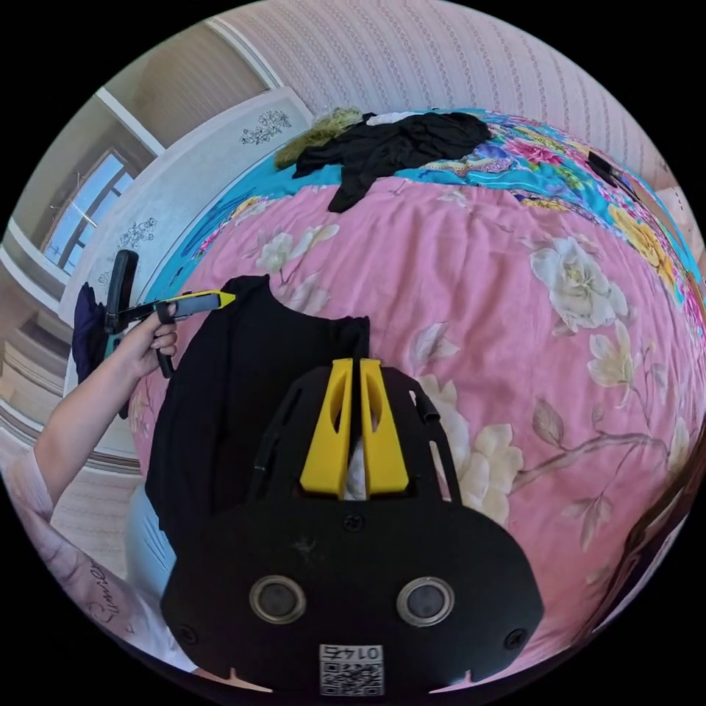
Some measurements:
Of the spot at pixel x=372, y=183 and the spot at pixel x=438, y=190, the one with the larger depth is the spot at pixel x=372, y=183.
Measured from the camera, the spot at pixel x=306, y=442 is 0.072 metres away.
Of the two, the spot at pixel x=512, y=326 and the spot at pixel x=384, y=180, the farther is the spot at pixel x=384, y=180.
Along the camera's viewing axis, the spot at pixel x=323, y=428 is 0.077 metres out.
